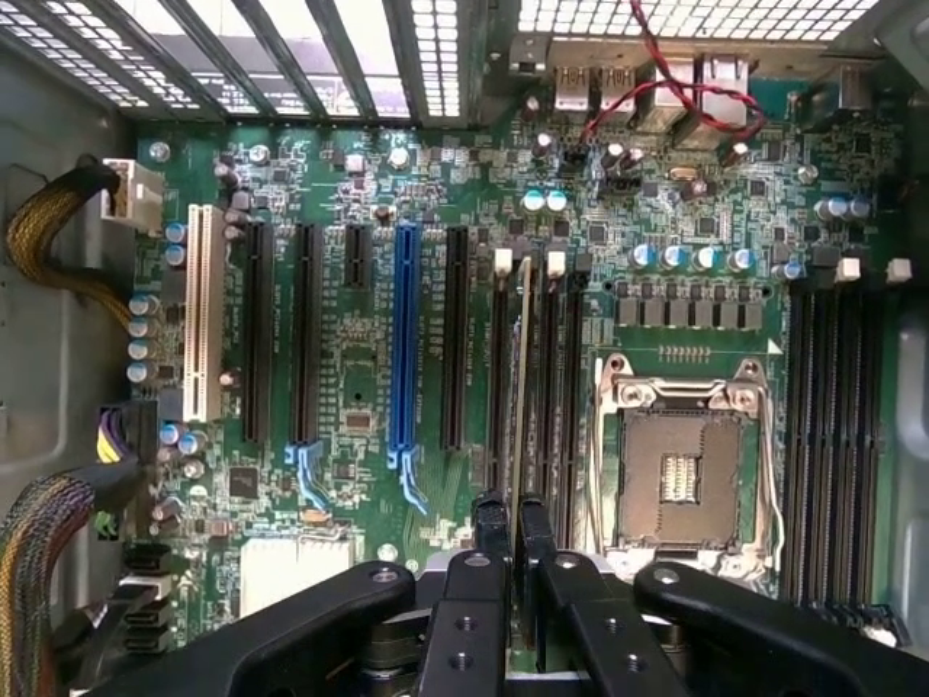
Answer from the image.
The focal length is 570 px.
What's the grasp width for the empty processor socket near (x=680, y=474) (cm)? The empty processor socket near (x=680, y=474) has a width of 4.7 cm.
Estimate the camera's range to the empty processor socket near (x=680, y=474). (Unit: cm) The distance from the camera to the empty processor socket near (x=680, y=474) is 23.6 cm.
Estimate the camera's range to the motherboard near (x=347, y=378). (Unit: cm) The distance from the camera to the motherboard near (x=347, y=378) is 23.8 cm.
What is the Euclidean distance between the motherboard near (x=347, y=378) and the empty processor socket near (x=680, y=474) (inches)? Between the motherboard near (x=347, y=378) and the empty processor socket near (x=680, y=474), the distance is 5.7 in.
